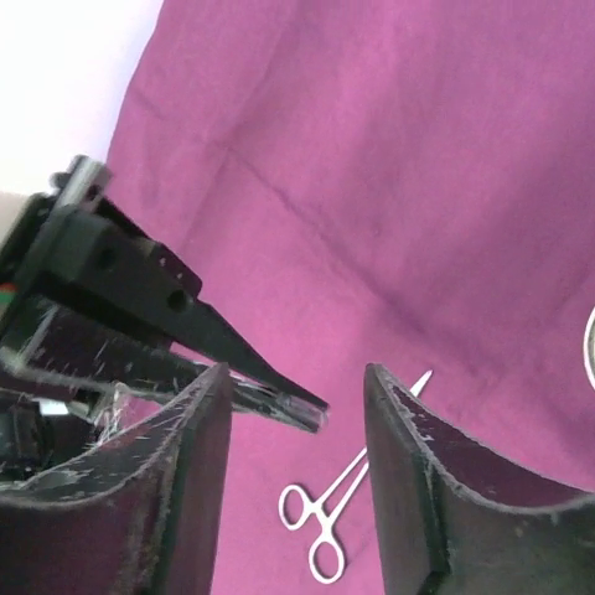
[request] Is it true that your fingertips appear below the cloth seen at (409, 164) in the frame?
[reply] Yes
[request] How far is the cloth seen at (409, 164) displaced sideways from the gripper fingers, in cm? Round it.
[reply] Right: 7 centimeters
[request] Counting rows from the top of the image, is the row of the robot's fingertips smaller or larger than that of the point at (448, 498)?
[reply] Smaller
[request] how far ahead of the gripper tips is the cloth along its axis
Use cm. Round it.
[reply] 20 centimeters
